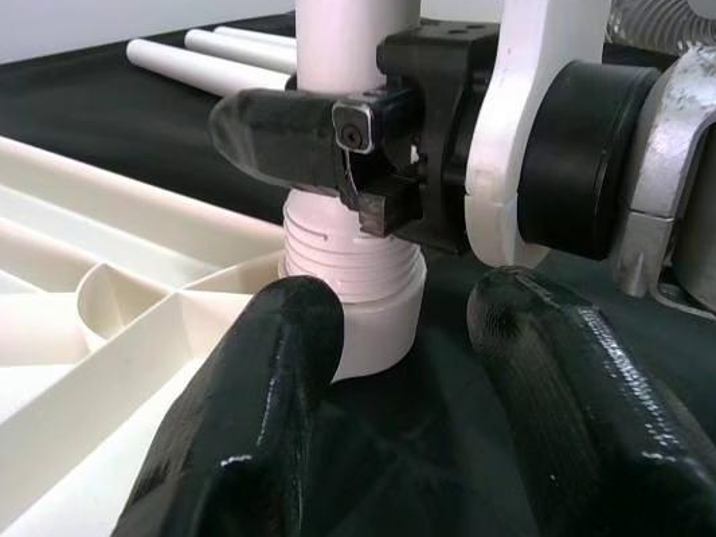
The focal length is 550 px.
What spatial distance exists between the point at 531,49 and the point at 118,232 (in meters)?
0.222

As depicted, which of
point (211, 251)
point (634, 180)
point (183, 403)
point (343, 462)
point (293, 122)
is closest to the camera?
point (183, 403)

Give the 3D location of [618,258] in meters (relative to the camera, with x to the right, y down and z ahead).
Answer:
(0.055, -0.002, 0.116)

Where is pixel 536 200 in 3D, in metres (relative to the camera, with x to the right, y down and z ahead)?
(0.038, -0.015, 0.116)

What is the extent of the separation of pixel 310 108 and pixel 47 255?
0.180 m

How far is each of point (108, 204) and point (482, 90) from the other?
216 mm

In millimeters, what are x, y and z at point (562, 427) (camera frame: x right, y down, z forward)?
(24, 19, 65)

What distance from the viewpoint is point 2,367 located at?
209 mm

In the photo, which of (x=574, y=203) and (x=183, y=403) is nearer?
(x=183, y=403)

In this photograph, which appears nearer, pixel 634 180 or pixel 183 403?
pixel 183 403

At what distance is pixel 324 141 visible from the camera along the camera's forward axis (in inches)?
5.27

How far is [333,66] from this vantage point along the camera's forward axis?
142 millimetres

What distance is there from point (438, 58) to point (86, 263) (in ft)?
0.626

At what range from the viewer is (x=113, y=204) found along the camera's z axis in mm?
271

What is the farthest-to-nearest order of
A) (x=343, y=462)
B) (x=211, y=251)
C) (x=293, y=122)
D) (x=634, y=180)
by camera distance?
(x=211, y=251), (x=343, y=462), (x=293, y=122), (x=634, y=180)

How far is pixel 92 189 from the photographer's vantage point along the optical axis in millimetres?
277

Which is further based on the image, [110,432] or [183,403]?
[110,432]

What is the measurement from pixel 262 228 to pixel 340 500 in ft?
0.364

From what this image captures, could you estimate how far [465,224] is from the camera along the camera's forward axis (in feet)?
0.432

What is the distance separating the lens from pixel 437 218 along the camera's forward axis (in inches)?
5.23

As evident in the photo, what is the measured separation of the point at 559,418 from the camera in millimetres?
66

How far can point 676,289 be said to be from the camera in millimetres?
113

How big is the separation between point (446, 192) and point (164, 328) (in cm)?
11.7
